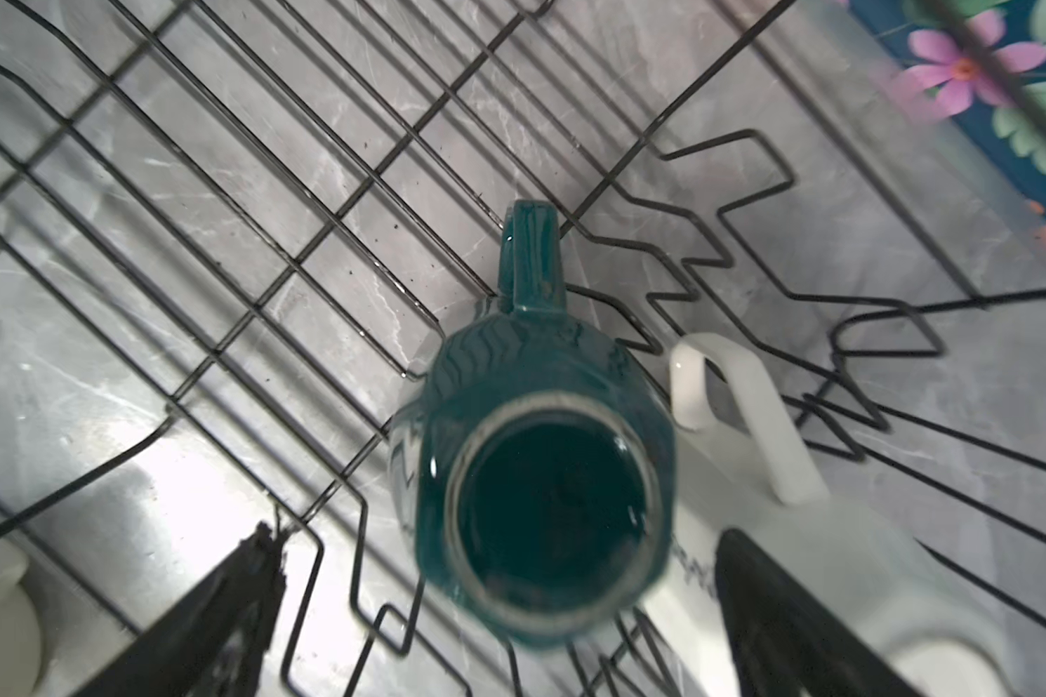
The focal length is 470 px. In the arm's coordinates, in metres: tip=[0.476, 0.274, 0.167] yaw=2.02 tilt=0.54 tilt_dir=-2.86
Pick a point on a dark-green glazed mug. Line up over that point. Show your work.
Dark-green glazed mug: pixel (531, 432)
Where the gripper would land: (487, 542)
Error right in the image ≈ 0.009 m
Error up in the image ≈ 0.021 m
Image right, in the arm's axes = (cos(yaw), sin(yaw)) = (cos(2.02), sin(2.02)) = (-0.434, 0.901)
Image up, in the arm's axes = (-sin(yaw), cos(yaw)) = (-0.901, -0.434)
Move = error right × image right + error up × image up = 0.009 × (-0.434, 0.901) + 0.021 × (-0.901, -0.434) = (-0.023, -0.001) m
Goal = tip + move = (0.476, 0.274) + (-0.023, -0.001) = (0.453, 0.273) m
Distance to move = √((-0.023)² + (-0.001)²) = 0.023 m
Lined up to begin with (within 0.02 m)? 0.023 ≥ 0.02, so no
